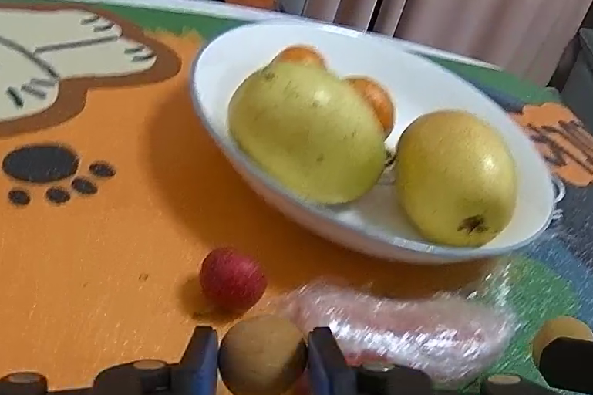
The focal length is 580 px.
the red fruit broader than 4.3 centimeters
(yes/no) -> No
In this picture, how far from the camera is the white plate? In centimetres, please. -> 31.9 centimeters
